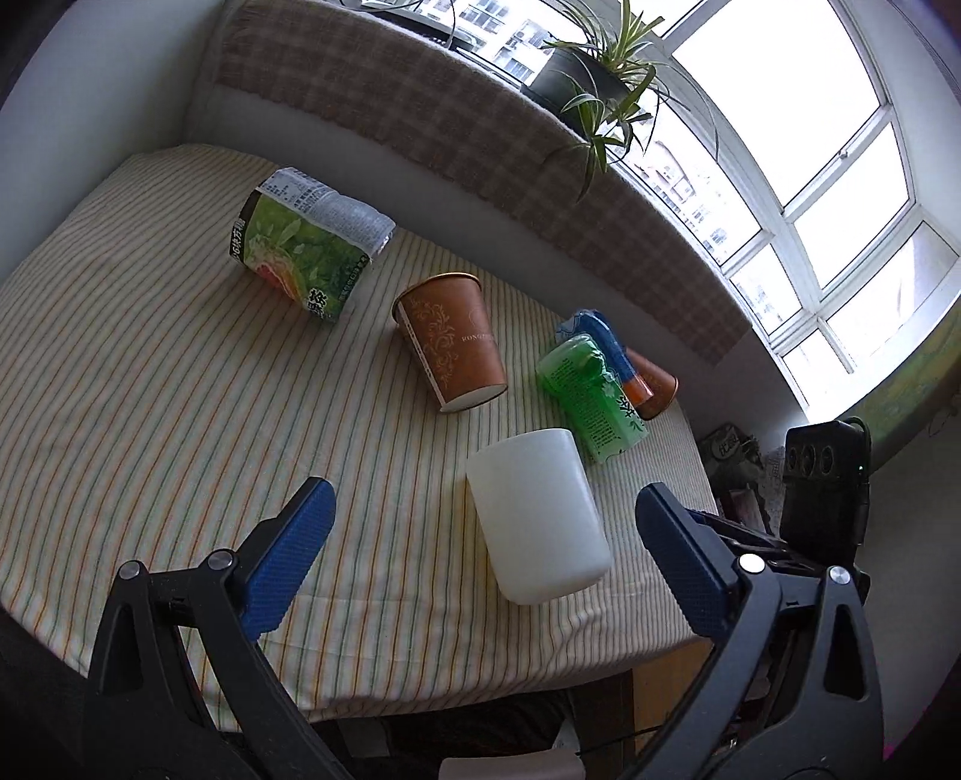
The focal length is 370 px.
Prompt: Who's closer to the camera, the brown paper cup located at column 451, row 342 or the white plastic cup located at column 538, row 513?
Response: the white plastic cup

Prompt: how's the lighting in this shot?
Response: it's lit by daylight from the window, which is blown out to white while the rest of the room looks fairly dim.

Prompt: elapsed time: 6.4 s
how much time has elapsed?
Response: 6.4 seconds

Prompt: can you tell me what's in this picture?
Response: an open gripper with blue pads reaches over a striped cloth holding a white cup, brown paper cups and some colourful packaging, with a potted plant by a bright window behind.

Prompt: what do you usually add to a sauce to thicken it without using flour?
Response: cornstarch mixed with cold water

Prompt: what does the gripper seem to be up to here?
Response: it looks like it's open and moving in to pick up something from the striped cloth.

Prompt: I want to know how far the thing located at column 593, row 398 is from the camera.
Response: 322 mm

